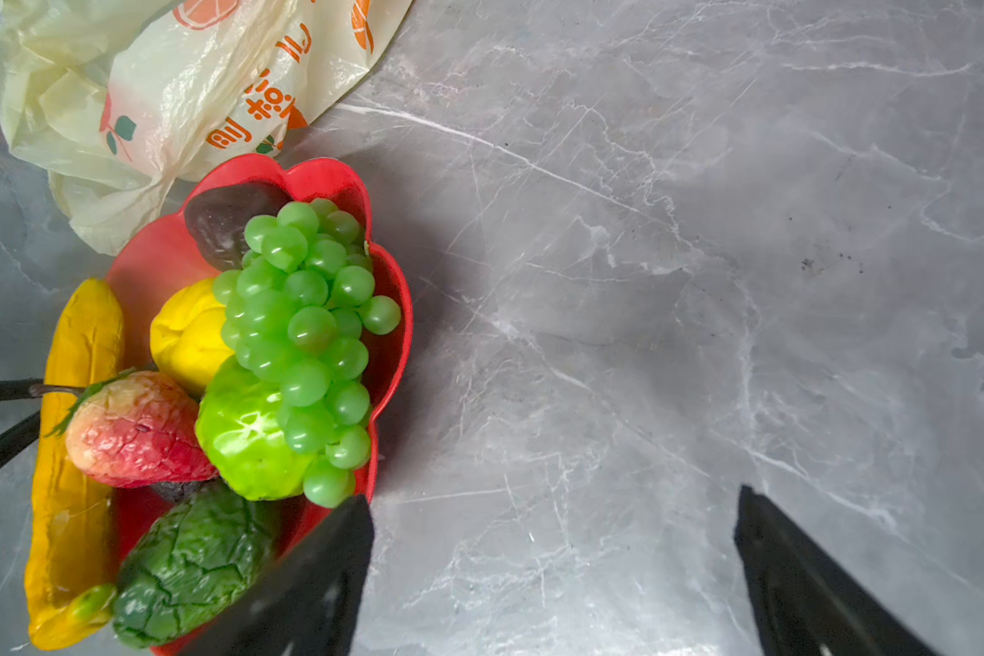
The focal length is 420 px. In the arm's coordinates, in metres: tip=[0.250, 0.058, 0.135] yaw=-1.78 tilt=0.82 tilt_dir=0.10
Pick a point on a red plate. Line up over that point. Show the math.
Red plate: at (157, 266)
Going straight down, the gripper lands at: (623, 468)
Error right in the image ≈ -0.294 m
Error up in the image ≈ 0.110 m
Image right, in the arm's axes = (cos(yaw), sin(yaw)) = (cos(-1.78), sin(-1.78)) = (-0.208, -0.978)
Image up, in the arm's axes = (-sin(yaw), cos(yaw)) = (0.978, -0.208)
Move = error right · image right + error up · image up = -0.294 · (-0.208, -0.978) + 0.110 · (0.978, -0.208) = (0.169, 0.265) m
Goal = tip + move = (0.250, 0.058) + (0.169, 0.265) = (0.419, 0.323) m
Length of the move = √(0.169² + 0.265²) = 0.314 m
Lined up before moving (within 0.02 m)? 0.314 ≥ 0.02, so no
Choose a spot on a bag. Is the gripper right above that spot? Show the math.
Bag: at (144, 82)
Going straight down, the gripper lands at: (623, 468)
Error right in the image ≈ -0.252 m
Error up in the image ≈ 0.193 m
Image right, in the arm's axes = (cos(yaw), sin(yaw)) = (cos(-1.78), sin(-1.78)) = (-0.208, -0.978)
Image up, in the arm's axes = (-sin(yaw), cos(yaw)) = (0.978, -0.208)
Move = error right · image right + error up · image up = -0.252 · (-0.208, -0.978) + 0.193 · (0.978, -0.208) = (0.241, 0.206) m
Goal = tip + move = (0.250, 0.058) + (0.241, 0.206) = (0.491, 0.264) m
Length of the move = √(0.241² + 0.206²) = 0.317 m
Lined up (within 0.02 m)? 0.317 ≥ 0.02, so no
